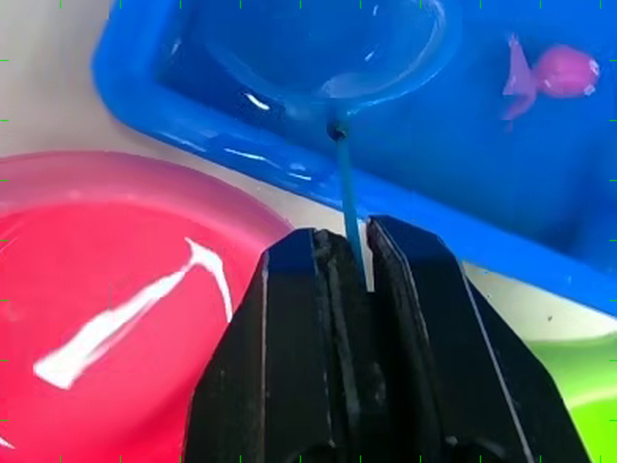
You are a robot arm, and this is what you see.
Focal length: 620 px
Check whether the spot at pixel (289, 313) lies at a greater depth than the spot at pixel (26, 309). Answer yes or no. No
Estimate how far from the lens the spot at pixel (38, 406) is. About 18.7 centimeters
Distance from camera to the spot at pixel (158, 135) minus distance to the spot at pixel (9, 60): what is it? About -3.4 centimeters
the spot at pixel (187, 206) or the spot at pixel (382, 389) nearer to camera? The spot at pixel (382, 389)
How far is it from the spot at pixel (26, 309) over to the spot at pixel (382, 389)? About 14.7 centimeters
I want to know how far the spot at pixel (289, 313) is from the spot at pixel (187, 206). About 8.8 centimeters
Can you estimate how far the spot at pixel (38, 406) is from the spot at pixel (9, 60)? About 10.3 centimeters
